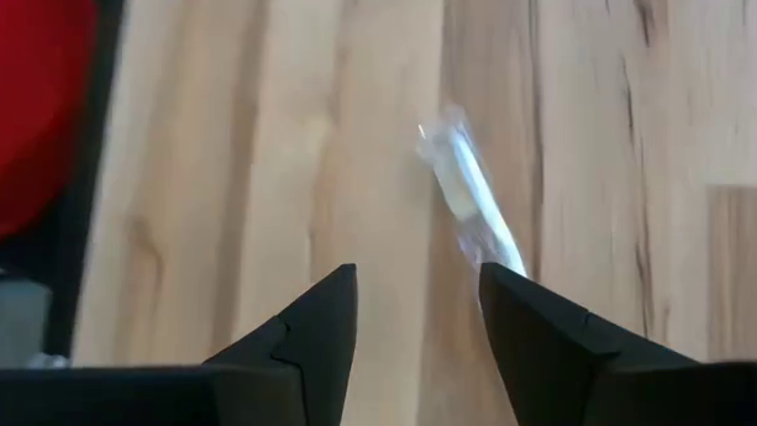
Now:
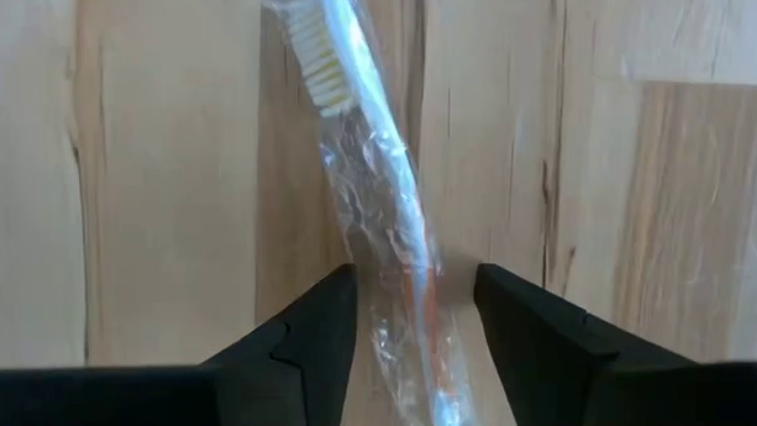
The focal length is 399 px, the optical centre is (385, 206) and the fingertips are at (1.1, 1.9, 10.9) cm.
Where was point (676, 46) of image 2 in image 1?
[731, 157]
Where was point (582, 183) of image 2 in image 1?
[669, 260]
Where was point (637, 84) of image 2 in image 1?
[703, 186]
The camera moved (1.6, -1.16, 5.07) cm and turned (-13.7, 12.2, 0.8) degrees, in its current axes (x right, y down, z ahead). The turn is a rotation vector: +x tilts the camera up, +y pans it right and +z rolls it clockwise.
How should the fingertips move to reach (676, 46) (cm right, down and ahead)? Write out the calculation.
In image 1: (731, 157)
Lens distortion: small
With the camera's turn undone = (731, 157) rotated by (13.7, -12.2, -0.8) degrees = (616, 66)
Shift in x = 616 - 676 = -60 px
Pixels from centre = 616 - 385 = 231 px
Depth = (focal length * move right - pixels from centre * move ahead) / shift = (399 * 1.6 - 231 * 5.07) / (-60) = (638.4 - 1171.17) / (-60) = -532.77 / (-60) = 8.9 cm
Right of the camera = (x - centre x) * depth / focal length = (676 - 385) * 8.9 / 399 = 6.5 cm
Down from the camera = (y - centre y) * depth / focal length = (46 - 206) * 8.9 / 399 = -3.6 cm
Offset = (right, down, depth) - fingertips = (6.5, -3.6, 8.9) - (1.1, 1.9, 10.9) = (5.4, -5.5, -2.0) cm
Between the fingers? no
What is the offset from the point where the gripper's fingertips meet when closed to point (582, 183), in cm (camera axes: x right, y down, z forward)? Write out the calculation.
In image 1: (669, 260)
Lens distortion: small, but the shift is too small to rely on once the turn is undone
Depth ≈ 9.7 cm
Right of the camera = (x - centre x) * depth / focal length = (582 - 385) * 9.7 / 399 = 4.8 cm
Down from the camera = (y - centre y) * depth / focal length = (183 - 206) * 9.7 / 399 = -0.6 cm
Offset = (right, down, depth) - fingertips = (4.8, -0.6, 9.7) - (1.1, 1.9, 10.9) = (3.7, -2.5, -1.2) cm
Between the fingers? no
